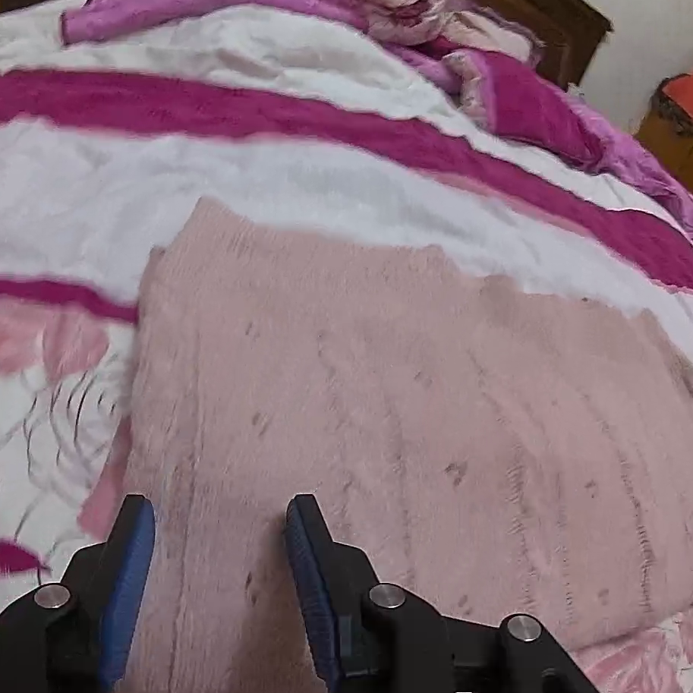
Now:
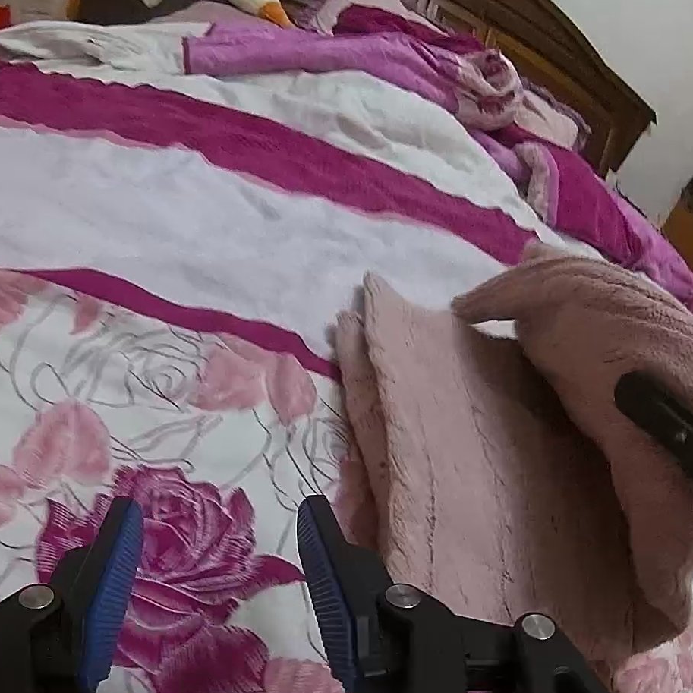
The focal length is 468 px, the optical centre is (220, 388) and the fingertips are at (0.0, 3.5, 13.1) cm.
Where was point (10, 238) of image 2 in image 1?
out of view
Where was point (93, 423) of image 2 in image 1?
out of view
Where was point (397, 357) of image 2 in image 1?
[185, 289]
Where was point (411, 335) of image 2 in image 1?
[238, 259]
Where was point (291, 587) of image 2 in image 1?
[24, 577]
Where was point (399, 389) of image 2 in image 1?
[165, 325]
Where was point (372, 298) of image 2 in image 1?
[187, 225]
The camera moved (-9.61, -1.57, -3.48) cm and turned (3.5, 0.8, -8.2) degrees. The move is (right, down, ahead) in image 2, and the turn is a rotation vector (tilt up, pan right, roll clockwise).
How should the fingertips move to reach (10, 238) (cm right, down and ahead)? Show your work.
In image 1: out of view, so can't triangulate
Depth ≈ 23.1 cm
Right of the camera ≈ -11.6 cm
Down from the camera ≈ -8.3 cm
Offset = (right, down, depth) − fingertips = (-11.6, -8.3, 23.1) − (0.0, 3.5, 13.1) = (-11.6, -11.8, 10.0) cm
Is that point where the fingertips would close? no
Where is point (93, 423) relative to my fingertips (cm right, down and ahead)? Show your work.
In image 1: out of view, so can't triangulate
Depth ≈ 18.8 cm
Right of the camera = (x − centre x) × depth ÷ focal length = (93 − 220) × 18.8 ÷ 468 = -5.1 cm
Down from the camera = (y − centre y) × depth ÷ focal length = (423 − 388) × 18.8 ÷ 468 = 1.4 cm
Offset = (right, down, depth) − fingertips = (-5.1, 1.4, 18.8) − (0.0, 3.5, 13.1) = (-5.1, -2.1, 5.7) cm
Is that point where the fingertips would close? no
